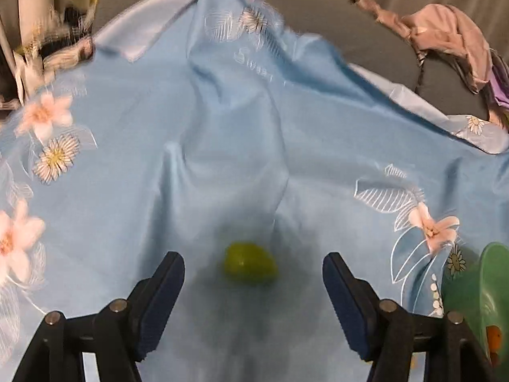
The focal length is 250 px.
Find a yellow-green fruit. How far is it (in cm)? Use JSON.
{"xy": [250, 263], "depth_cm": 18.0}
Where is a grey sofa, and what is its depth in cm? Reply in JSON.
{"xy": [337, 14], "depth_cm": 39.0}
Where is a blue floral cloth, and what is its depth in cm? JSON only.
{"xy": [217, 139], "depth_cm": 26.8}
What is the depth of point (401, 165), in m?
0.347
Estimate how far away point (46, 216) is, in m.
0.174
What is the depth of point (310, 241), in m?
0.232
